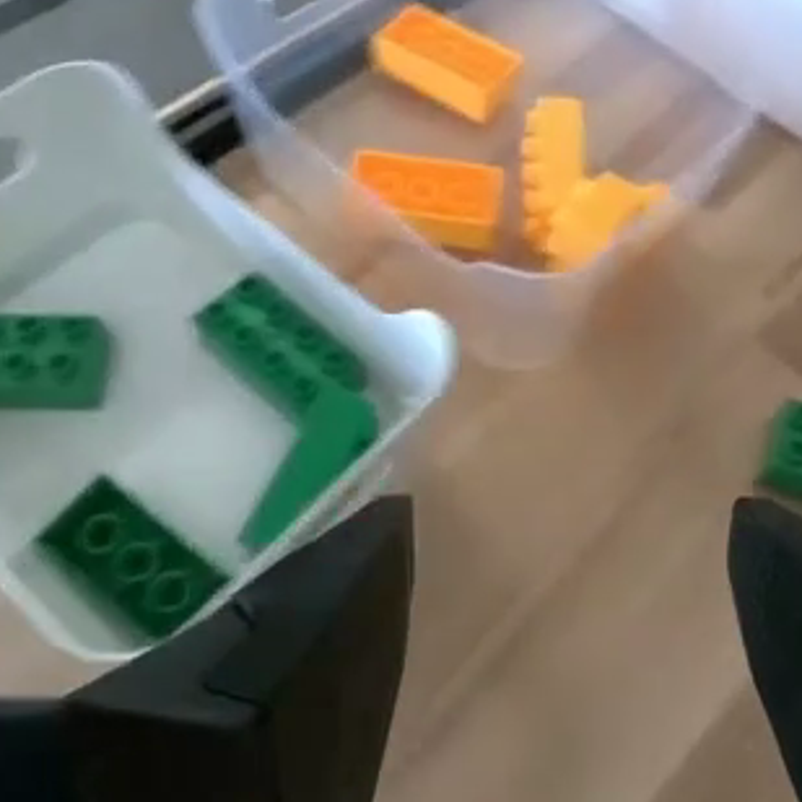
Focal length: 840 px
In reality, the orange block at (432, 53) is 3.9 centimeters wide.
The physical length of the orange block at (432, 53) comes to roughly 6.8 centimeters.
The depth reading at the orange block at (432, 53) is 40.2 centimeters.
